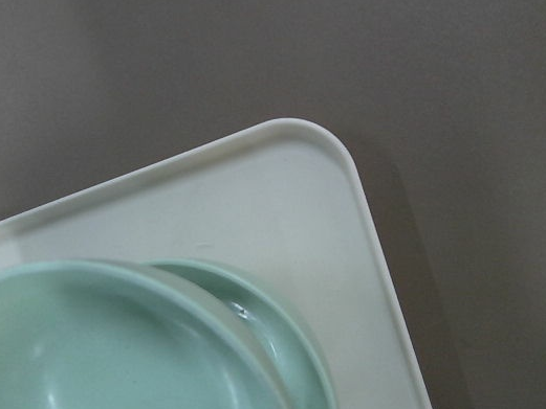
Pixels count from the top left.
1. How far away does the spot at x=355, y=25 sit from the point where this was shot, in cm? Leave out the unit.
22.6
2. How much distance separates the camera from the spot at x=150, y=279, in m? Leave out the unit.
0.199
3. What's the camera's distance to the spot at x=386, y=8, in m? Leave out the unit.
0.222
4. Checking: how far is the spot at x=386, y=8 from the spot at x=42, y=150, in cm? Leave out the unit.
20.6
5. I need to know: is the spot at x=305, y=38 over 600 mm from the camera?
no
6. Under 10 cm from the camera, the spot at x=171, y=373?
no
